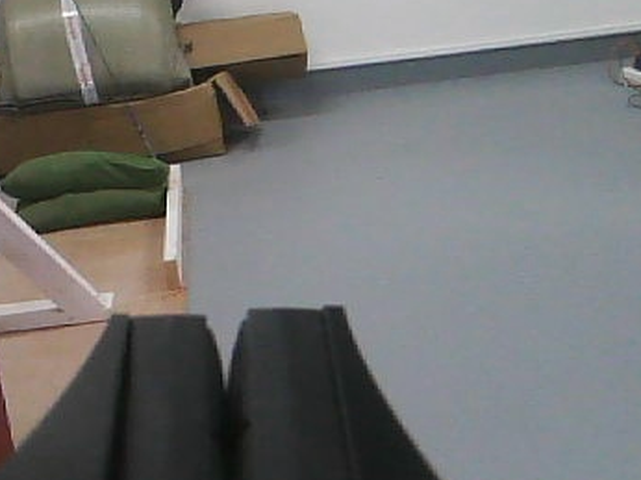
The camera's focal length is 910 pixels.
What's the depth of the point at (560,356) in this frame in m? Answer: Around 1.87 m.
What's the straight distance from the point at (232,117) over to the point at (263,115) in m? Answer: Around 0.23 m.
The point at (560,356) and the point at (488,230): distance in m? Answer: Around 0.58 m.
